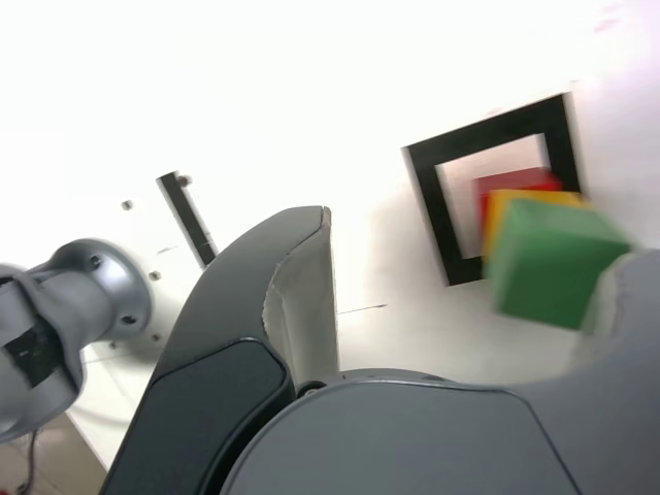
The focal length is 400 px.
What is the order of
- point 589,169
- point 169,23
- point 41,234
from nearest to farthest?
point 589,169
point 169,23
point 41,234

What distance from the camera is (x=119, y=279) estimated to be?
1.161 ft

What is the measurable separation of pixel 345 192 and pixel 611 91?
6.56 inches

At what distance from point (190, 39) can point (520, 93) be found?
0.217m

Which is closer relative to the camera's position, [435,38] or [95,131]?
[435,38]

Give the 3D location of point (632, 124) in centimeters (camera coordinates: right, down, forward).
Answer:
(17.5, -7.1, 22.8)

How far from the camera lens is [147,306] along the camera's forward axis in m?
0.371

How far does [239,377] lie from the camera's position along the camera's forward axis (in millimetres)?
68

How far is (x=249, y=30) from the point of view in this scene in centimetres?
26.1

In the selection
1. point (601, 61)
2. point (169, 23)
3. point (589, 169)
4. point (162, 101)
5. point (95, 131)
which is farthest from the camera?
point (95, 131)

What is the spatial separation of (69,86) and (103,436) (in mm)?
398

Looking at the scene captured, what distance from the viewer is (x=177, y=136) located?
303mm

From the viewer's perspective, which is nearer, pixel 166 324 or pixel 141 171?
pixel 141 171

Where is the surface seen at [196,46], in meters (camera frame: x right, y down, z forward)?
(-0.089, -0.138, 0.273)

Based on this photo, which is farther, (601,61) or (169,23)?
(169,23)

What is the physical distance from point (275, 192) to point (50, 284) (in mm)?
204

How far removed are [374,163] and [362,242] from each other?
59mm

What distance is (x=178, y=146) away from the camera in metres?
0.306

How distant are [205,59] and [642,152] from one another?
11.06 inches

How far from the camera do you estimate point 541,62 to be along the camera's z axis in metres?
0.228

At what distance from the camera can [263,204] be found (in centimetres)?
30.6

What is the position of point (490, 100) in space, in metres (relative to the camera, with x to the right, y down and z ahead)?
(0.099, -0.089, 0.242)

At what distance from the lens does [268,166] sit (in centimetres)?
29.4
